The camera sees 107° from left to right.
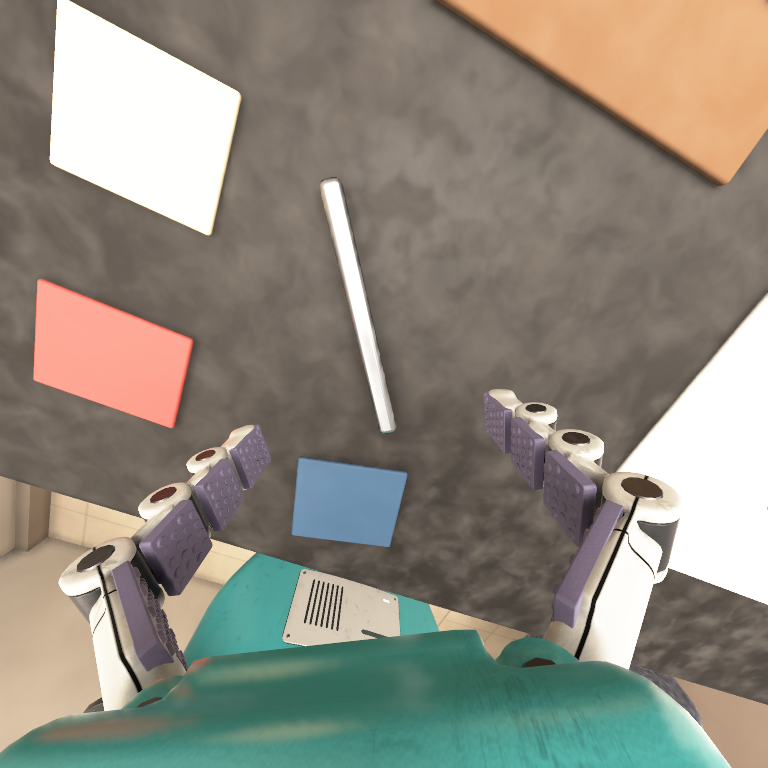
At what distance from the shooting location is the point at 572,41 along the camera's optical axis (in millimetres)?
189

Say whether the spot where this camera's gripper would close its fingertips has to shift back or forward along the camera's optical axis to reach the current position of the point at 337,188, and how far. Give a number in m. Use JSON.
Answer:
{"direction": "forward", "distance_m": 0.059}

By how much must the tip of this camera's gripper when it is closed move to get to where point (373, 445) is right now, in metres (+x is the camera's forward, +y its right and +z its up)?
(0.152, -0.006, -0.043)

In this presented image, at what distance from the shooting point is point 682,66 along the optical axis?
194 millimetres

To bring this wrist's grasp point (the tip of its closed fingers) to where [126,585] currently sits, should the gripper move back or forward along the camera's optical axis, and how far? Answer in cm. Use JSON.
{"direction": "back", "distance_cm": 8.0}

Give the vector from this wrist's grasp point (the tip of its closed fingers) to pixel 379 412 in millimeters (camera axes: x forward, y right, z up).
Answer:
(120, 1, -5)

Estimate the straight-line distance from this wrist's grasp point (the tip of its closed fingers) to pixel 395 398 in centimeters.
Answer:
13.6

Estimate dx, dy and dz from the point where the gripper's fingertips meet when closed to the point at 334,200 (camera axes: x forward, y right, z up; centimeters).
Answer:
(6.1, -3.1, 15.9)

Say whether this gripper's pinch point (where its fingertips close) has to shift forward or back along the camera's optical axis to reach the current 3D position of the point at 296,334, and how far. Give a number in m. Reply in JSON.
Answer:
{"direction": "forward", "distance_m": 0.112}

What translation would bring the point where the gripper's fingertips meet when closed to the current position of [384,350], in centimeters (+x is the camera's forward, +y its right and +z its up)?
(11.8, 0.6, 5.4)

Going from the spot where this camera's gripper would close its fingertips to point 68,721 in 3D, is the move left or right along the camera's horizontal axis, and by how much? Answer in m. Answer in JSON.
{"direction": "left", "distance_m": 0.034}

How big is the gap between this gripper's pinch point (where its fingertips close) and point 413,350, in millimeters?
134

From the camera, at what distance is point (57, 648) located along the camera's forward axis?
1.016 metres

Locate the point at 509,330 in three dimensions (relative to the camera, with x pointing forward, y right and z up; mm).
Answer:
(261, 117, 50)

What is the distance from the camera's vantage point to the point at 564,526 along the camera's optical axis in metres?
0.086

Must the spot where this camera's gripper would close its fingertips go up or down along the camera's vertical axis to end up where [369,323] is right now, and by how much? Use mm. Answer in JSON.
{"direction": "up", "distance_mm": 74}

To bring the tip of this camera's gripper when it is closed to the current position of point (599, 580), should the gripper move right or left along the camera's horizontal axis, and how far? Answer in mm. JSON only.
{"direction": "right", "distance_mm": 46}

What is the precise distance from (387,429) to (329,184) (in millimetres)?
207
